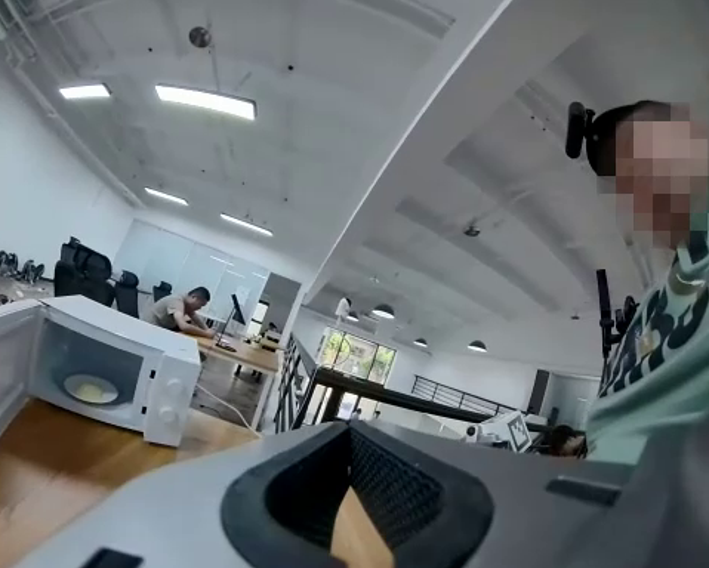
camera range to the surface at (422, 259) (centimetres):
500
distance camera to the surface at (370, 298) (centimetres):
702
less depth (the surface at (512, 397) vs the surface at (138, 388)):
surface at (138, 388)
